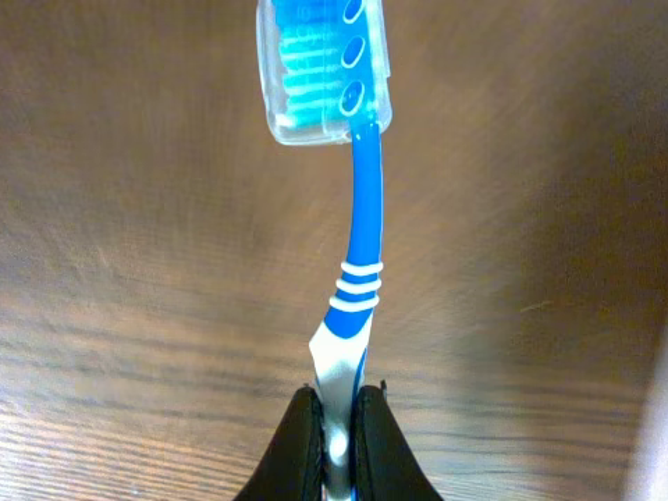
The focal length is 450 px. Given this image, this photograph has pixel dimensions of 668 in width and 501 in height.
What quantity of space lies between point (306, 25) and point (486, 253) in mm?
91

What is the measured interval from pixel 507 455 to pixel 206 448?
97mm

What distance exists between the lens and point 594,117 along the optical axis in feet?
0.463

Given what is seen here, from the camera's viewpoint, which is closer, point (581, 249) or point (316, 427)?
point (316, 427)

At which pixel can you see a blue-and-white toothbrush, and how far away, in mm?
[365, 265], 84 mm

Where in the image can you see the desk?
(77,251)

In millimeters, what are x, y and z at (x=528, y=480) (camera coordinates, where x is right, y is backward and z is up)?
(64, -147, -76)

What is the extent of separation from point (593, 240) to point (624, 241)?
11 mm

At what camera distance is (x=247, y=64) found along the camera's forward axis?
13.5 centimetres

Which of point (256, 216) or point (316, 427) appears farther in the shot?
point (256, 216)

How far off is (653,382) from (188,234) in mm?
159

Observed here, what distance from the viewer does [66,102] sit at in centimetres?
13.3

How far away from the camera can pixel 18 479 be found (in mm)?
138

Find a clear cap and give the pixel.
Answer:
(320, 70)

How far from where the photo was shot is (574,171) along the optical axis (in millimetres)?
142

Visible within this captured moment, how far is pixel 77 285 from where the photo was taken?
0.136 meters

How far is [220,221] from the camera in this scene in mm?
137

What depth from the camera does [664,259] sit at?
0.145 m

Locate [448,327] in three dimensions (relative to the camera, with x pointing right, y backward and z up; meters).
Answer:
(0.036, -0.143, -0.025)

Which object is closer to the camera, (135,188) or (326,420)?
(326,420)
